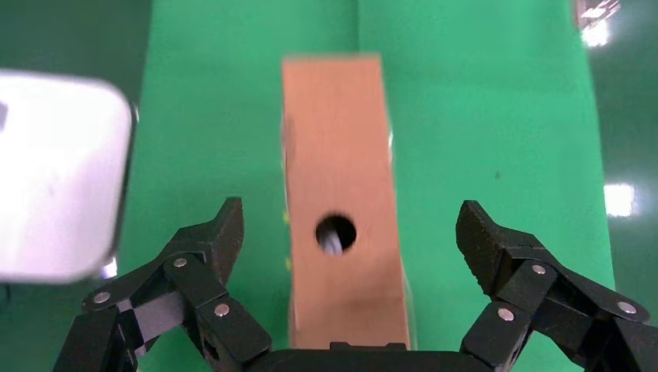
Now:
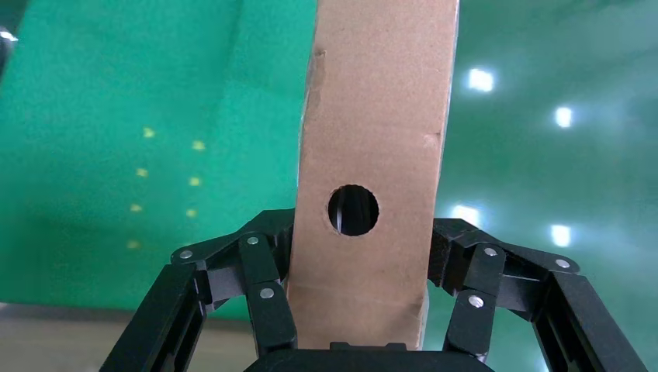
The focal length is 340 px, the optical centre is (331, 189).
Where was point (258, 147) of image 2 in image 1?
[408, 148]
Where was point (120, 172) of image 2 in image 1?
[253, 213]
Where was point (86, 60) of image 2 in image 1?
[195, 91]
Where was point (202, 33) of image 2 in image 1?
[311, 25]
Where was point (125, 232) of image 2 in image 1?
[271, 287]
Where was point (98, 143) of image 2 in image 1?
[223, 184]
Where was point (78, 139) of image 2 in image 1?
[202, 184]
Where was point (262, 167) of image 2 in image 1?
[419, 172]
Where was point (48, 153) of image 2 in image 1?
[175, 206]
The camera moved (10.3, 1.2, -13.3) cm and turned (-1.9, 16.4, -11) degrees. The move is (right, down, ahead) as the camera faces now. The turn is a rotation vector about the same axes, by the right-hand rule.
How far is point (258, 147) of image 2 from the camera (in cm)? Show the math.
Match in image 1: (408, 148)
Lens distortion: small
With the camera's turn undone = (408, 148) rotated by (1.9, -16.4, 11) degrees = (317, 144)
Parallax in x = 317 - 258 = 59 px
Pixels from centre = 317 - 331 = -14 px
Depth = (focal length * move right - pixels from centre * move ahead) / parallax = (340 * 10.3 - (-14) * (-13.3)) / 59 = (3502 - 186.2) / 59 = 3315.8 / 59 = 56.2 cm
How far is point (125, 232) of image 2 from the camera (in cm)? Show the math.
Match in image 1: (271, 287)
Lens distortion: small
With the camera's turn undone = (271, 287) rotated by (1.9, -16.4, 11) degrees = (145, 260)
Parallax in y = 260 - 232 = 28 px
Pixels from centre = 260 - 189 = 71 px
Depth = (focal length * move down - pixels from centre * move ahead) / parallax = (340 * 1.2 - 71 * (-13.3)) / 28 = (408 - (-944.3)) / 28 = 1352.3 / 28 = 48.3 cm
